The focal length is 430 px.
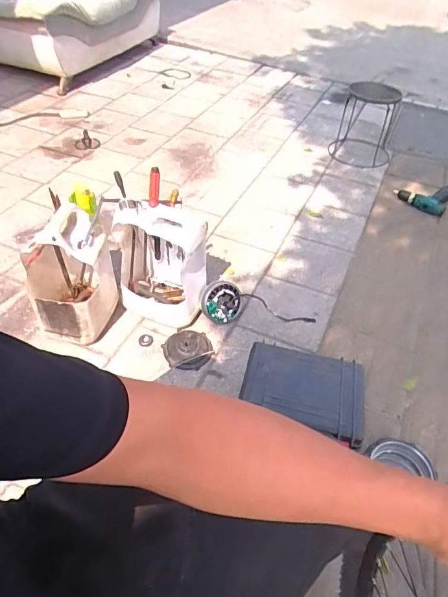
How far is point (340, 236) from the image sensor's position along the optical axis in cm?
153.3

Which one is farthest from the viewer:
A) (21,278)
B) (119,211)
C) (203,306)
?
(21,278)

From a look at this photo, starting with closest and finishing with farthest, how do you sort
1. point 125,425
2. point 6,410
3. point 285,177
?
point 6,410 < point 125,425 < point 285,177

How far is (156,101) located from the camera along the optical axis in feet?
7.397

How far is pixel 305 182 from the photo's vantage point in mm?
1785

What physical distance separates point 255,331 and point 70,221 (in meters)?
0.569

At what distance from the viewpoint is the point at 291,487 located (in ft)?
1.080

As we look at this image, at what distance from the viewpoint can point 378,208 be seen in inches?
64.45

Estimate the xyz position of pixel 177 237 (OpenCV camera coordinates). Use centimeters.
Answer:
(-11.7, -15.2, 107.9)

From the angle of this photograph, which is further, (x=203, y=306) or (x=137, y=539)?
(x=203, y=306)

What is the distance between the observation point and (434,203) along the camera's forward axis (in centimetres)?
162.6

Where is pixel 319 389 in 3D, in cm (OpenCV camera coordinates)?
(20.8, 19.8, 93.2)

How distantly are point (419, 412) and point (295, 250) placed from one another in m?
0.660

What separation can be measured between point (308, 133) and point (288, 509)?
2.054m

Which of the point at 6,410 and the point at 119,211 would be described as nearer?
the point at 6,410

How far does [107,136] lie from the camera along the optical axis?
1.956 meters

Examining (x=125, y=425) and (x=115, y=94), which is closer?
(x=125, y=425)

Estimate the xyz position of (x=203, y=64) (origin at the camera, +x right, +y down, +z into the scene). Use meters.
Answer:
(-0.119, -1.394, 2.573)

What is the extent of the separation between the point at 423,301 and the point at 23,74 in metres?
2.178

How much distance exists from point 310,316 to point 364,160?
0.982 metres

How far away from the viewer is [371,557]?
65.8cm

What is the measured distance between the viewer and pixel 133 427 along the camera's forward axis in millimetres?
319

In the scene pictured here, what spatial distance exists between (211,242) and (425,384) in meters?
0.814
